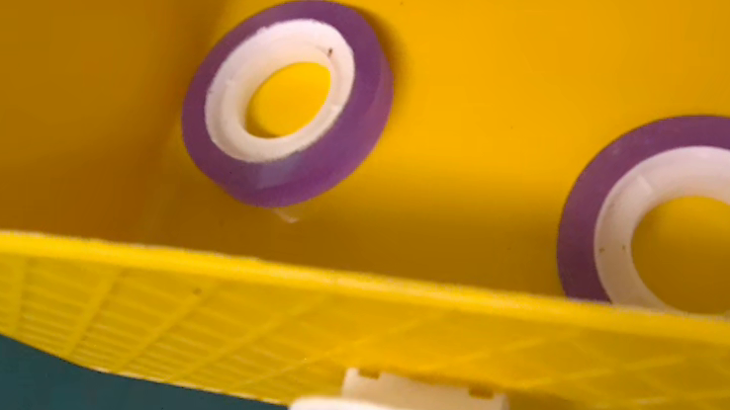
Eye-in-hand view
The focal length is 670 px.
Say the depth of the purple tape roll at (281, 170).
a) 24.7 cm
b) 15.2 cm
b)
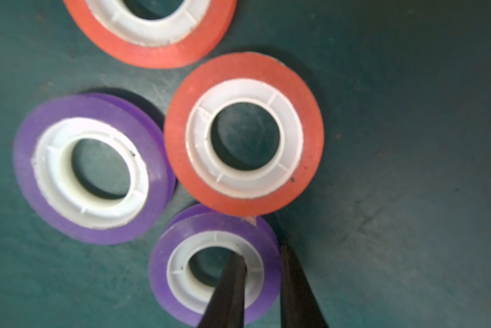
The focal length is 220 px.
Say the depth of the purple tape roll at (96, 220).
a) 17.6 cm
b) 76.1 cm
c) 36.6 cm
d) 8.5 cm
d)
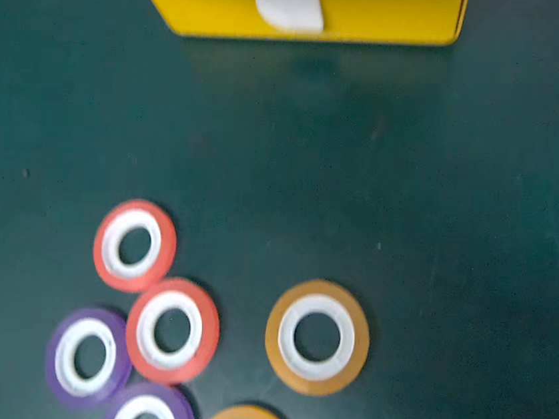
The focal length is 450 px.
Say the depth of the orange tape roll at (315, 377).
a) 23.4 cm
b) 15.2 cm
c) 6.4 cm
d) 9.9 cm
a)
